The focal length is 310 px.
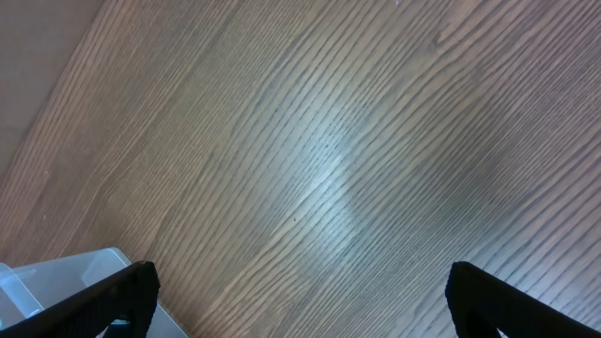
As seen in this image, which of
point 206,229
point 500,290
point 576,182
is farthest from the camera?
point 206,229

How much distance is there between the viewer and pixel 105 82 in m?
0.411

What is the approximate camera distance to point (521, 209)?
28.9 centimetres

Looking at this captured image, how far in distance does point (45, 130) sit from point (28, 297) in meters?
0.269

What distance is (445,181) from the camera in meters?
0.305

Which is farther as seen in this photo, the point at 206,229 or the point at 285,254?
the point at 206,229

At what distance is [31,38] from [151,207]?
10.19 inches

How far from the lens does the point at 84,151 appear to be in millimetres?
425

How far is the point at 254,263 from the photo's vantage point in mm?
362

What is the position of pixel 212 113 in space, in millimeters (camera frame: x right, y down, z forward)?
(-103, -67, 370)

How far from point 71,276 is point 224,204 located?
179 mm

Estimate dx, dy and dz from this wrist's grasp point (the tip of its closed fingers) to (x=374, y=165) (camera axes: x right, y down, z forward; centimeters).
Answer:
(8.1, -3.7, 22.8)

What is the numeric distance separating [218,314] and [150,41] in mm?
358

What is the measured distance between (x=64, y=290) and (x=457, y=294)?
37.0 cm

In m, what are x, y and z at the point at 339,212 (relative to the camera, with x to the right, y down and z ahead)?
(0.046, 0.049, 0.334)

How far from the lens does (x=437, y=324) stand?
31.2cm

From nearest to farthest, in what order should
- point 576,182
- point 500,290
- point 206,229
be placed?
point 500,290 < point 576,182 < point 206,229

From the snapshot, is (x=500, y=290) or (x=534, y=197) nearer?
(x=500, y=290)

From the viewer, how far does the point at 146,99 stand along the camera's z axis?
395 millimetres

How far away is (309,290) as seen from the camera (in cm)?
34.6

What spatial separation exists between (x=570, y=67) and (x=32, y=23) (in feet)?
1.931

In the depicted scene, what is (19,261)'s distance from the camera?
1.529ft

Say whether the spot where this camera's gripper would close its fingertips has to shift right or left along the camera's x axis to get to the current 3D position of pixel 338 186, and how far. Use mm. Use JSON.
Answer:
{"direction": "right", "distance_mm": 45}

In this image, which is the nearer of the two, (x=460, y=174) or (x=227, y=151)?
(x=460, y=174)

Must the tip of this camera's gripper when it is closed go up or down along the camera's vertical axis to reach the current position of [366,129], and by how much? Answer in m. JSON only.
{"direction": "up", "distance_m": 0.076}

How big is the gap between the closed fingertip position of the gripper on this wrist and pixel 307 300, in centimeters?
27.8

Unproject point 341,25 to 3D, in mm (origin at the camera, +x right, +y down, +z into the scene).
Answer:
(47, -153, 327)
